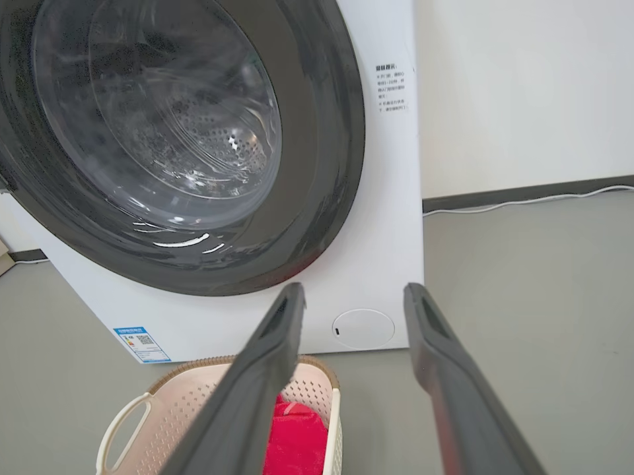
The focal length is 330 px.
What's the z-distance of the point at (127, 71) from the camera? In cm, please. Roughly 39.0 cm.
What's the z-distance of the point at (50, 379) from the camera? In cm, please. Roughly 74.6 cm.
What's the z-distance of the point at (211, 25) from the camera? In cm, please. Roughly 34.1 cm.
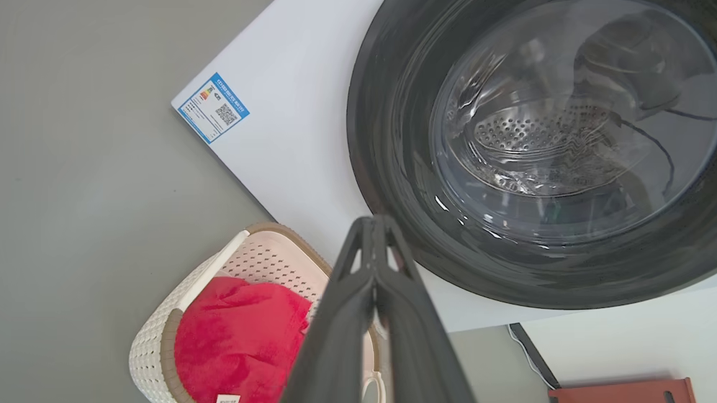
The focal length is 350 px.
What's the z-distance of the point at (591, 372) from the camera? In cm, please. Roughly 118.9 cm.
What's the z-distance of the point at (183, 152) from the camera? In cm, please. Roughly 54.3 cm.
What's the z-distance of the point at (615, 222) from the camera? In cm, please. Roughly 41.9 cm.
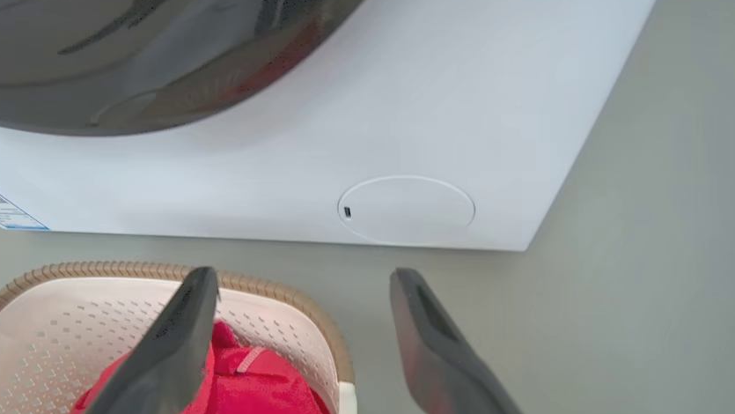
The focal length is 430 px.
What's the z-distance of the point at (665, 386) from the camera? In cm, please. Roughly 36.8 cm.
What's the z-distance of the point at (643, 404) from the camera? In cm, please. Roughly 36.2 cm.
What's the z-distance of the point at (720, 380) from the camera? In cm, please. Roughly 36.8 cm.
